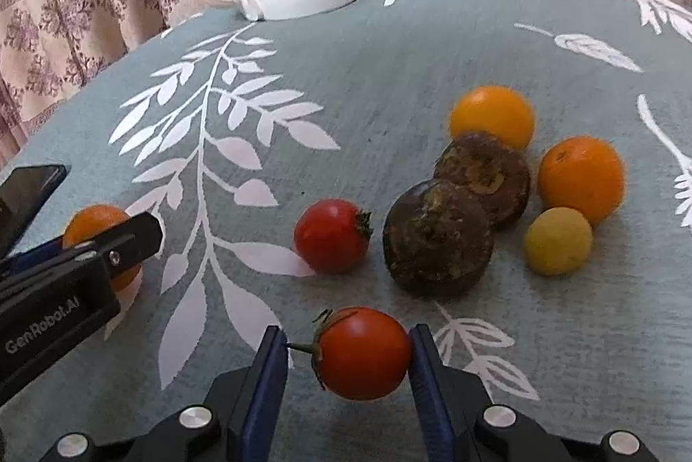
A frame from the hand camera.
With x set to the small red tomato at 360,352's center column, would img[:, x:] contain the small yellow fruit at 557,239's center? Yes.
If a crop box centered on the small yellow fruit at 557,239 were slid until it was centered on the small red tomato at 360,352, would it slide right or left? Left.
